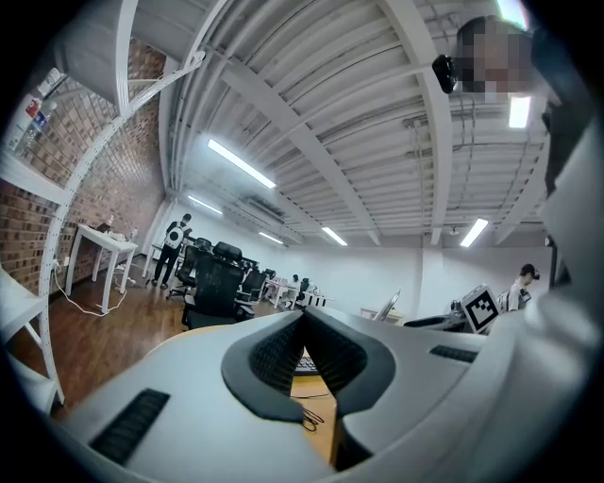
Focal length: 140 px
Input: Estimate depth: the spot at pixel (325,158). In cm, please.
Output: Its depth is about 186.8 cm.
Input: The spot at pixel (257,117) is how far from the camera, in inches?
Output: 60.0 in or so.
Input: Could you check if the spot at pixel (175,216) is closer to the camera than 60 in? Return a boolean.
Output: false
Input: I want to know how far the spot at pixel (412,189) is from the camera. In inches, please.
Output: It's about 79.0 in away.
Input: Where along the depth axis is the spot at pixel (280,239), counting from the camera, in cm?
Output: I'd estimate 493.5 cm.
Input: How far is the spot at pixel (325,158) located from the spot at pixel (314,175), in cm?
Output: roughly 58.0 cm
